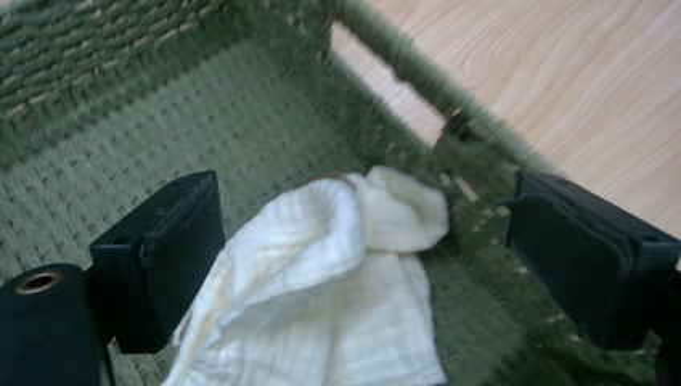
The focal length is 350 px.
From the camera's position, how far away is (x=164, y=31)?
278 millimetres

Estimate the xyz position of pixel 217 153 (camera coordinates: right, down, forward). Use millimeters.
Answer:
(-87, -28, 245)

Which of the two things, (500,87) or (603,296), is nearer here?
(603,296)

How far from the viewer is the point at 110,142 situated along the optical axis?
0.249 metres

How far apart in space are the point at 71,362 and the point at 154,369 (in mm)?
175

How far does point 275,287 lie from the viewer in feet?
0.510

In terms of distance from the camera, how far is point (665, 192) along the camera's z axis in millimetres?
242

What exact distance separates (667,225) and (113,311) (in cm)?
31.0

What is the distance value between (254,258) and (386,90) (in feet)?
0.539

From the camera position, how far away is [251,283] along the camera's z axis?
0.603 ft

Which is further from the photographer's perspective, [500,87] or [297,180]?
[500,87]

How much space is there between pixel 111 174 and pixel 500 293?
0.263 meters

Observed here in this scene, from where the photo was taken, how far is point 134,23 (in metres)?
0.259

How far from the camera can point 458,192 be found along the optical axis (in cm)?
16.8

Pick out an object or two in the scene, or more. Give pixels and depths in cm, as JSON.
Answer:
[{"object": "cloth", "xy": [322, 296], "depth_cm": 18.0}]

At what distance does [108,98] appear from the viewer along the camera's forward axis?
0.263m

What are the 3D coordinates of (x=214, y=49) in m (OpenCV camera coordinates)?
(-0.103, -0.117, 0.282)
